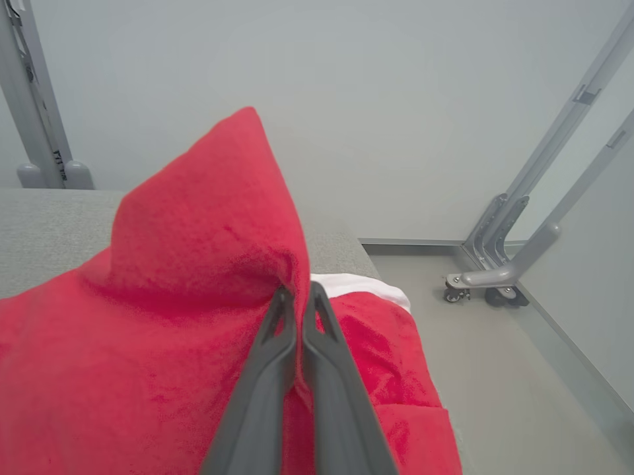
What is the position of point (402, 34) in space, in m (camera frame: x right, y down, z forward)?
(0.133, -0.319, 0.543)

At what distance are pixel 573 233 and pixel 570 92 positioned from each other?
269 millimetres

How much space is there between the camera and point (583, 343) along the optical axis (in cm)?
60.0

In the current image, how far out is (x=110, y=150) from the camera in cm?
55.7

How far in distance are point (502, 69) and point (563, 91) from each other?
149 mm

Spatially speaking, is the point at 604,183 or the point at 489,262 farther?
the point at 489,262

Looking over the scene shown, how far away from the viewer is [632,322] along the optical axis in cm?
53.5

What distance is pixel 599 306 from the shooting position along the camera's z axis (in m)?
0.58

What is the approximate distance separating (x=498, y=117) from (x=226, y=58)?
1.674ft

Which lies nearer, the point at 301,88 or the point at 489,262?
the point at 301,88

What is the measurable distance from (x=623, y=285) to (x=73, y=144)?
95.5 centimetres

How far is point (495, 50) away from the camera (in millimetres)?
577

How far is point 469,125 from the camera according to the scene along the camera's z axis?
66.0cm

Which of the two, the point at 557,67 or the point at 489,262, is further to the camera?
the point at 489,262

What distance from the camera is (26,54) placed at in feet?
1.46

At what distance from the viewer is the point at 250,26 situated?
0.50 metres

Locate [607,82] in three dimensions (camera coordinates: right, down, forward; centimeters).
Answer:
(51.9, -27.7, 61.6)
